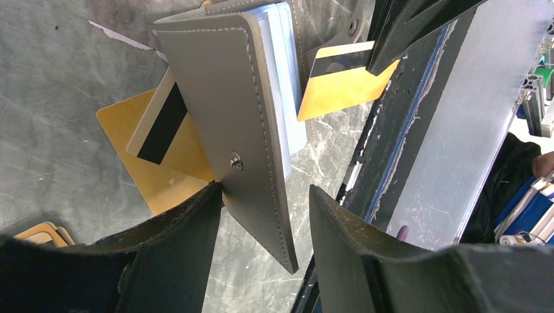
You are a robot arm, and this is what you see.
Prompt: What is the fingertip distance to the card holder near (212,45)? Answer in cm.
Response: 7.8

Prompt: Say whether the arm needs to shift left or right to align with the gold-orange credit card near (343,86).
Response: right

